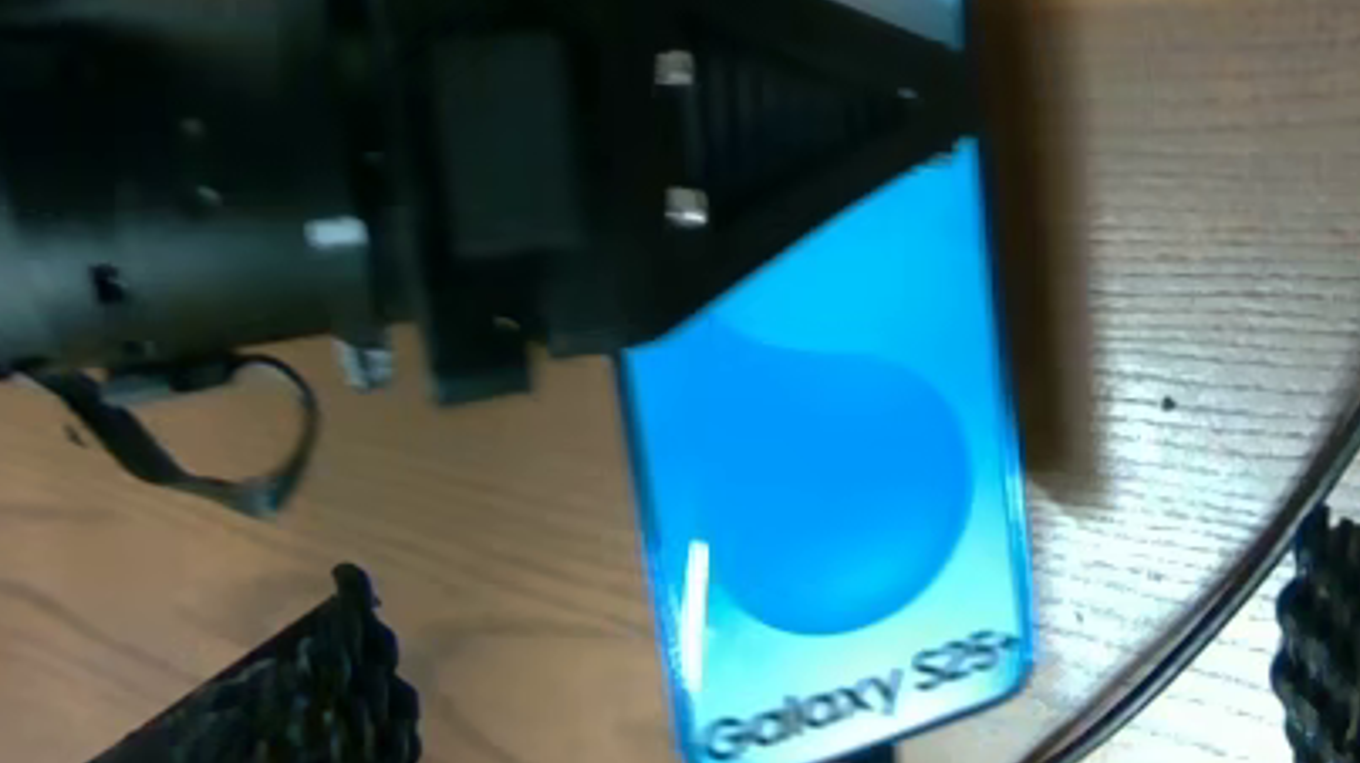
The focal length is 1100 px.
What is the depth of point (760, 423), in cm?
20.2
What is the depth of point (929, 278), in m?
0.207
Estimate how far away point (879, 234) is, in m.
0.203
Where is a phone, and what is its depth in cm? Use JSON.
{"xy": [821, 420], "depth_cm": 20.5}
